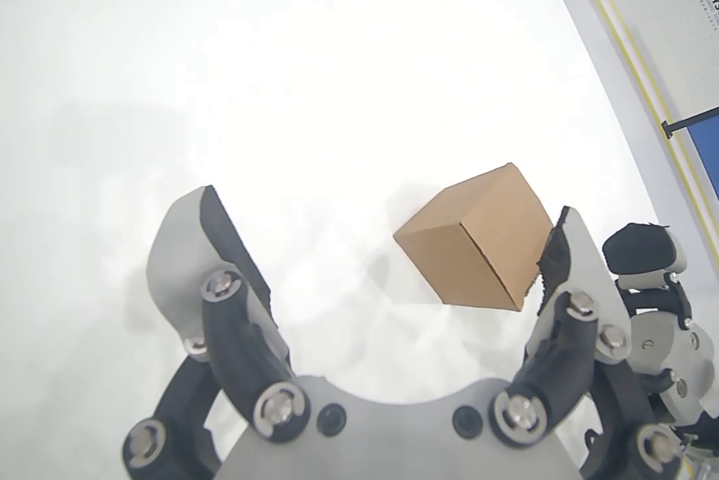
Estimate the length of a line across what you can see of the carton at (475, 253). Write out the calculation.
True span ≈ 11.3 cm
Edge pixels: (432, 287), (541, 203)
Span in pixels = sqrt((541 - 432)^2 + (287 - 203)^2) = 138 px
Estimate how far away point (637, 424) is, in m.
0.065
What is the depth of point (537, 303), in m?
0.352
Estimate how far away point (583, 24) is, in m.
2.194
